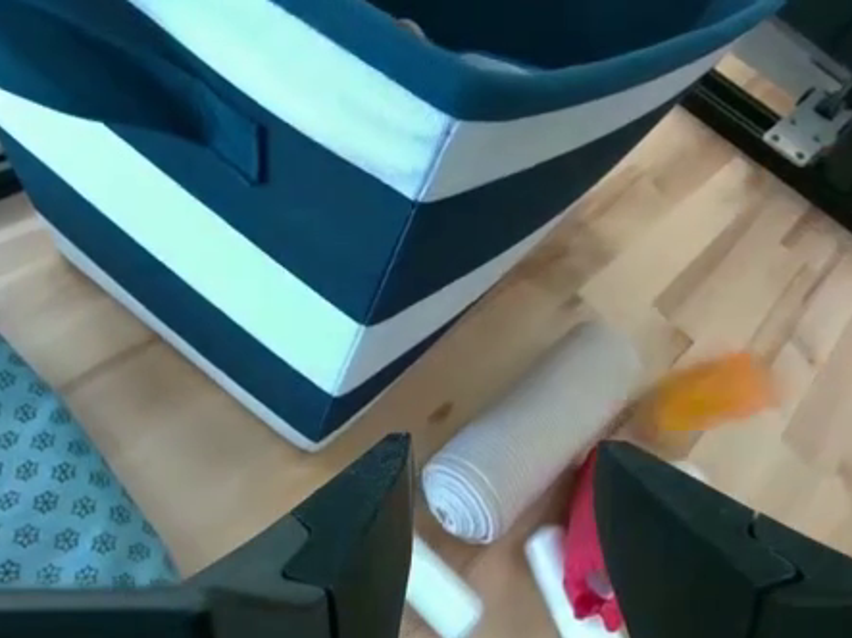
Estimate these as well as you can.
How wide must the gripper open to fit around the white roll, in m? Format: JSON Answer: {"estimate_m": 0.05}
